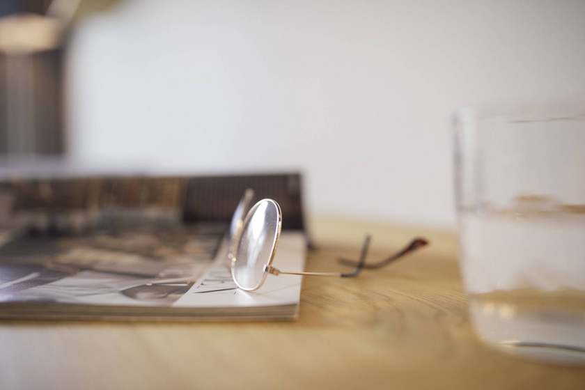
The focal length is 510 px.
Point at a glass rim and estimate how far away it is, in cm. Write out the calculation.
Pixel: (273, 246)
Edges: (243, 289), (271, 199)
Size in the image = √((271 − 243)² + (289 − 199)²) = 94 px
Physical size ≈ 4.1 cm
Depth = focal length × physical size ÷ size in the image = 510 × 4.1 ÷ 94 = 22.2 cm
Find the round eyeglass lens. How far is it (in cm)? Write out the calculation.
Pixel: (256, 244)
Edges: (243, 288), (269, 199)
Size in the image = √((269 − 243)² + (288 − 199)²) = 93 px
Physical size ≈ 4.2 cm
Depth = focal length × physical size ÷ size in the image = 510 × 4.2 ÷ 93 = 23.0 cm
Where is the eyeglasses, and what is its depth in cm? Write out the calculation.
Pixel: (265, 244)
Edges: (230, 239), (425, 244)
Size in the image = √((425 − 230)² + (244 − 239)²) = 195 px
Physical size ≈ 9.0 cm
Depth = focal length × physical size ÷ size in the image = 510 × 9.0 ÷ 195 = 23.5 cm
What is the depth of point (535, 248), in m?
0.170
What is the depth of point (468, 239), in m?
0.180
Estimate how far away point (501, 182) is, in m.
0.172
